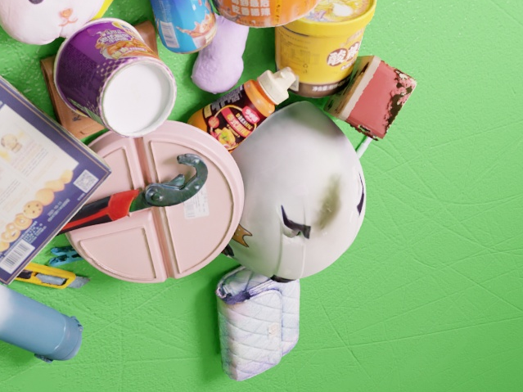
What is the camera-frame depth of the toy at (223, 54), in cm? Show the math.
Opposite edges: (235, 22), (208, 92)
Real size across the line of sight ≈ 8.8 cm
Size in the image = sqrt((235 - 208)^2 + (92 - 22)^2) = 75 px
Focal length ≈ 750 px
Depth = focal length * real size / size in the image = 750 * 8.8 / 75 = 88.0 cm
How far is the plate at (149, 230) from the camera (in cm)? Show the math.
Opposite edges: (67, 232), (234, 232)
Real size across the line of sight ≈ 20.3 cm
Size in the image = 234 - 67 = 167 px
Depth = focal length * real size / size in the image = 750 * 20.3 / 167 = 91.2 cm
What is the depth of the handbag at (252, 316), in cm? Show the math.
Opposite edges: (241, 266), (241, 381)
Real size across the line of sight ≈ 17.9 cm
Size in the image = 381 - 266 = 115 px
Depth = focal length * real size / size in the image = 750 * 17.9 / 115 = 116.7 cm
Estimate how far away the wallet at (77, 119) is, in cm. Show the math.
Opposite edges: (44, 84), (156, 41)
Real size across the line of sight ≈ 13.3 cm
Size in the image = sqrt((156 - 44)^2 + (84 - 41)^2) = 120 px
Depth = focal length * real size / size in the image = 750 * 13.3 / 120 = 83.1 cm
